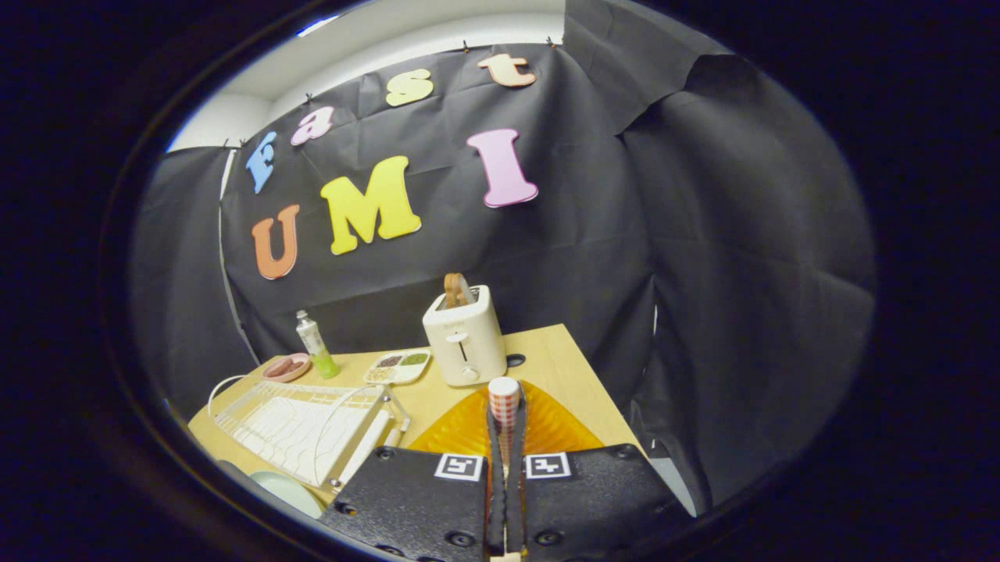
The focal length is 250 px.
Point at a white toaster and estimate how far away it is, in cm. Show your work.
Pixel: (463, 326)
Endpoints: (431, 347), (499, 328)
Apparent size = sqrt((499 - 431)**2 + (347 - 328)**2) = 71 px
True size ~ 12.8 cm
Distance = focal length * true size / apparent size = 250 * 12.8 / 71 = 45.1 cm
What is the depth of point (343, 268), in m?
0.718
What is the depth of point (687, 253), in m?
0.536
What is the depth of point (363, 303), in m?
0.742
